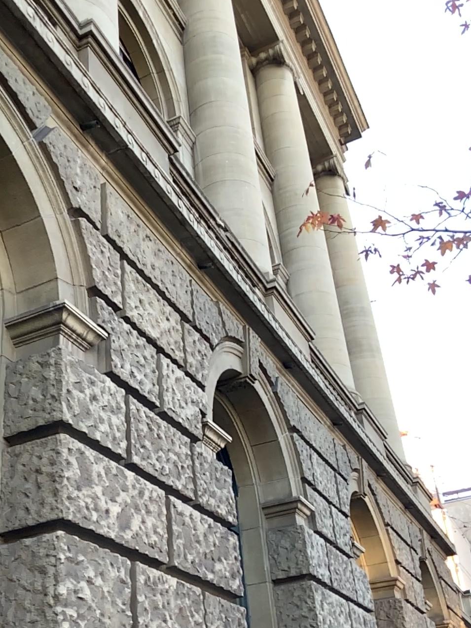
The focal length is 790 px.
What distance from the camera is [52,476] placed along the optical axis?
3.78 meters

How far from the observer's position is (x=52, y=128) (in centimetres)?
481

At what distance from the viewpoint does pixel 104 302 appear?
4773 mm

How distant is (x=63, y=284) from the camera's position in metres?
4.47

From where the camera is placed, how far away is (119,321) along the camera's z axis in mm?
4877

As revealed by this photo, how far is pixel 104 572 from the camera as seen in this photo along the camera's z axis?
3833 millimetres

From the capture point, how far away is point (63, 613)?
11.4 ft

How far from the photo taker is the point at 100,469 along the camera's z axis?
13.5 ft

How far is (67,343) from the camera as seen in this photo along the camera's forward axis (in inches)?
169
